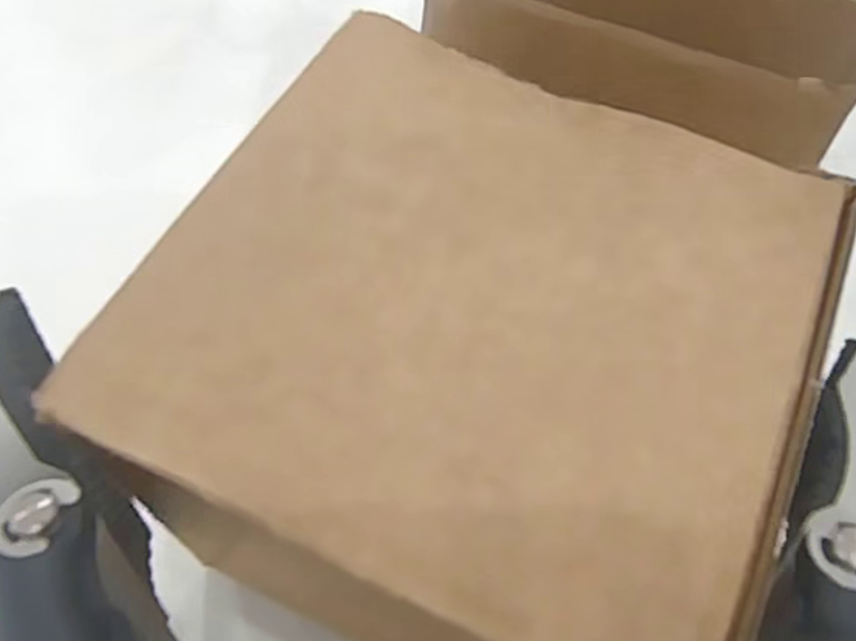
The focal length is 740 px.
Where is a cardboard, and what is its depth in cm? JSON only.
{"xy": [470, 365], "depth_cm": 9.1}
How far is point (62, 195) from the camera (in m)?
0.201
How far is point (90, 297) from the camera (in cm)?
18.5
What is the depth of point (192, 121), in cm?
21.7
